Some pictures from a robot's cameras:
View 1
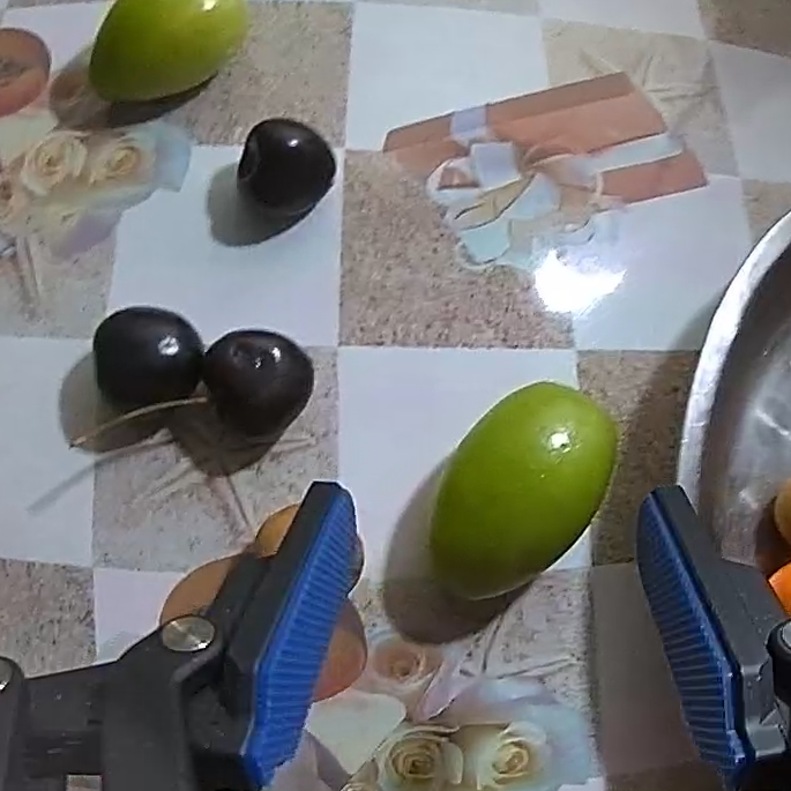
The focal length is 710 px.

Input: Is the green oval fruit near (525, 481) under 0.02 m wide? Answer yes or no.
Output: no
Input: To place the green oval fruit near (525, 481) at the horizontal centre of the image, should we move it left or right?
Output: left
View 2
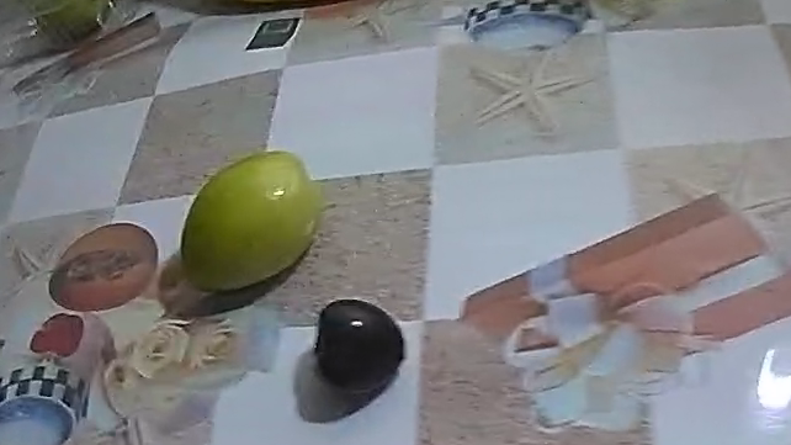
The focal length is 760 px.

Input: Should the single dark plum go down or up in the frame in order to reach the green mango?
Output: up
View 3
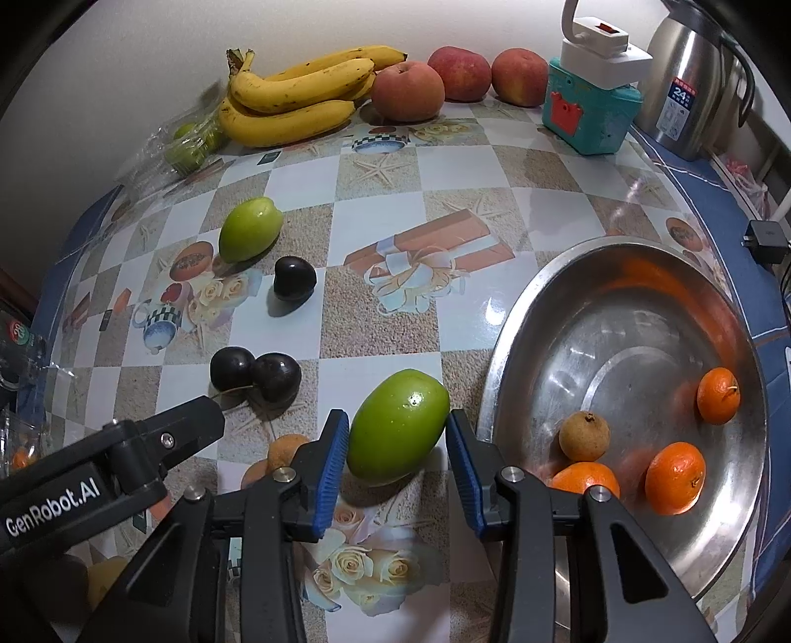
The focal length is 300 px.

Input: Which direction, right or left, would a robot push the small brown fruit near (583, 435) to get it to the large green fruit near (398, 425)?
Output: left
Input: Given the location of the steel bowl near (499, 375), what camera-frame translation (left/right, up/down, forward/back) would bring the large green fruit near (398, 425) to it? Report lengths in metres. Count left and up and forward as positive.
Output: (-0.042, 0.018, 0.004)
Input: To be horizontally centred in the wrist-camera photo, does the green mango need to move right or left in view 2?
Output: right
